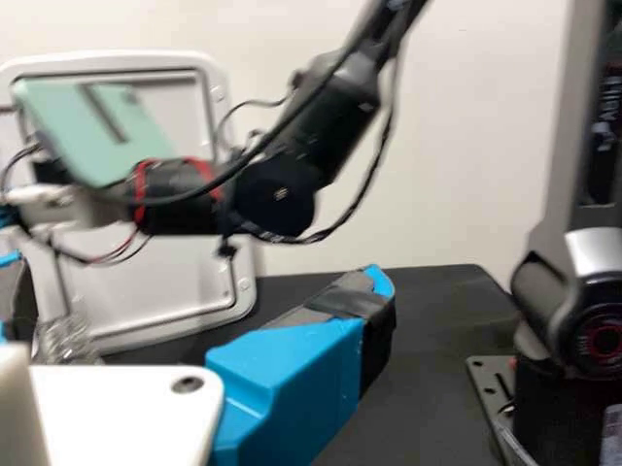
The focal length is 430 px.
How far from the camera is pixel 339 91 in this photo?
0.819ft

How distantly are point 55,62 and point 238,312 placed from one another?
367 millimetres

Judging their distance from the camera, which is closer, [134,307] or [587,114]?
[587,114]

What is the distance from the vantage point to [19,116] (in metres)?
0.480

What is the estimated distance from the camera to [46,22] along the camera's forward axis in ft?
2.028

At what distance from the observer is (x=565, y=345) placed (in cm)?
26.7

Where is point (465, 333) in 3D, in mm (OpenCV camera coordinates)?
(189, 120, 530)

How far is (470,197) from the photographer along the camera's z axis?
27.81 inches

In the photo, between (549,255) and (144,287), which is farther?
(144,287)

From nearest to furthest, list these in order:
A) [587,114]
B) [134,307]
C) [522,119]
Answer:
[587,114] → [134,307] → [522,119]

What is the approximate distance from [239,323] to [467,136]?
17.56 inches

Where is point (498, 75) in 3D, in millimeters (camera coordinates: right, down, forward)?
(280, -236, 651)

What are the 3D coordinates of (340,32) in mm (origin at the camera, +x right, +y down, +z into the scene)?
(46, -292, 633)

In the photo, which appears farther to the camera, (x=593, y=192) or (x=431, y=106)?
(x=431, y=106)

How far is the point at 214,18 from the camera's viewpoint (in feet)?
2.049

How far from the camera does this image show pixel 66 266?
0.531 meters

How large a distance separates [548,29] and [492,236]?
31.5 centimetres

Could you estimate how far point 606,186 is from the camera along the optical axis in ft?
0.859

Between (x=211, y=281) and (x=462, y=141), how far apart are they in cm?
43.4

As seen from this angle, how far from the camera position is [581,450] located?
0.301 m

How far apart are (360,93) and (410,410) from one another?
0.983 feet

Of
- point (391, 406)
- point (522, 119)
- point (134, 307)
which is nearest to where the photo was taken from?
point (391, 406)

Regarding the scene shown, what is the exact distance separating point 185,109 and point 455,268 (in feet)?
1.605
